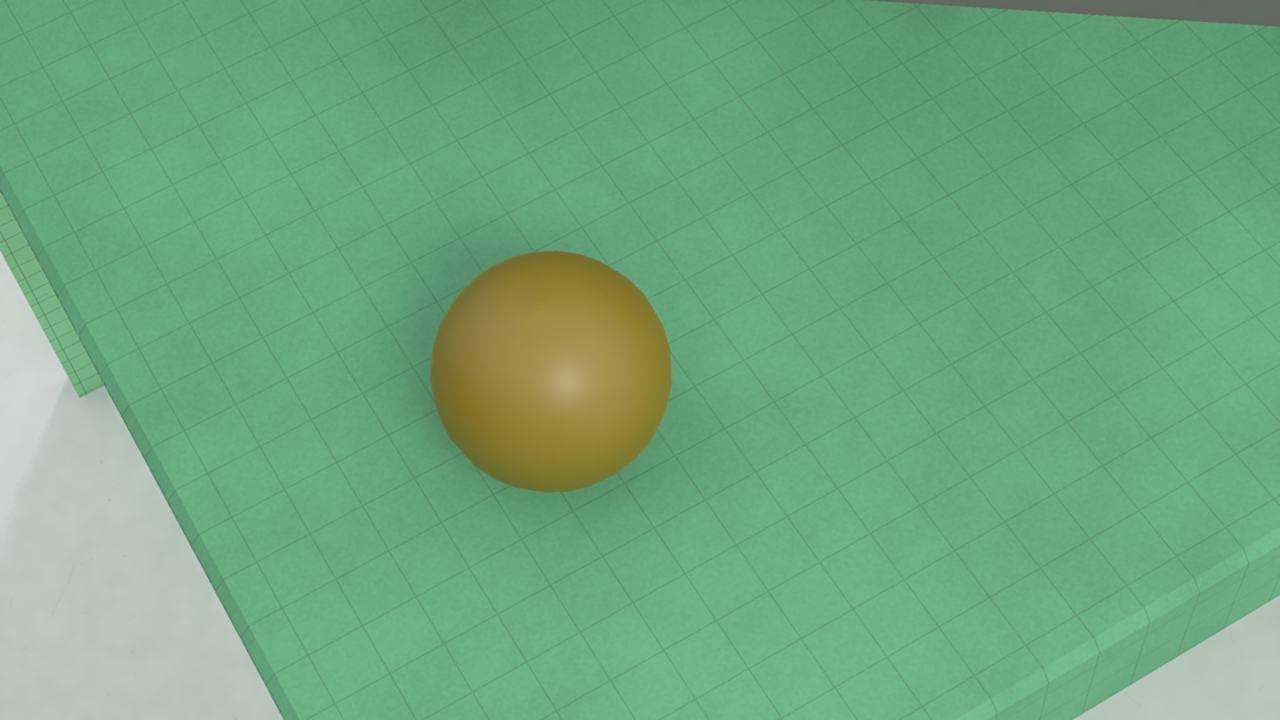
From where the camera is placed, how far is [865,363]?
15.23 inches

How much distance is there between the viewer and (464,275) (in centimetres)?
40.1

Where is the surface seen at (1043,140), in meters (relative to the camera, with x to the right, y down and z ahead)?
(0.074, -0.040, 0.410)

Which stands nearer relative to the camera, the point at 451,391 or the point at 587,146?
the point at 451,391

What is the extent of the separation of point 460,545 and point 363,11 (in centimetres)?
12.0

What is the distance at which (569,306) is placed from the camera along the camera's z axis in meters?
0.35

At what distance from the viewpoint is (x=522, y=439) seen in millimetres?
350

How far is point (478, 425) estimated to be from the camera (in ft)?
1.16

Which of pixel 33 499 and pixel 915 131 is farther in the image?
pixel 33 499

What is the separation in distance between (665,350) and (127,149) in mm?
124

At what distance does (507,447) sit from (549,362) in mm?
16

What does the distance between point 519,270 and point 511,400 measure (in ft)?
0.07

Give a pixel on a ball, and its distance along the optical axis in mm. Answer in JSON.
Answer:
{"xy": [551, 371], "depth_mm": 346}

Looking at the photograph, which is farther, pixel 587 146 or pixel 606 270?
pixel 587 146

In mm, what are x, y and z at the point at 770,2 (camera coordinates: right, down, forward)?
(25, -69, 431)

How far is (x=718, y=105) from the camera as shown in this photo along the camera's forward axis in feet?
1.37

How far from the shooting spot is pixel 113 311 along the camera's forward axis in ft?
1.32

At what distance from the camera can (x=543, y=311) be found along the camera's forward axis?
34.9 cm
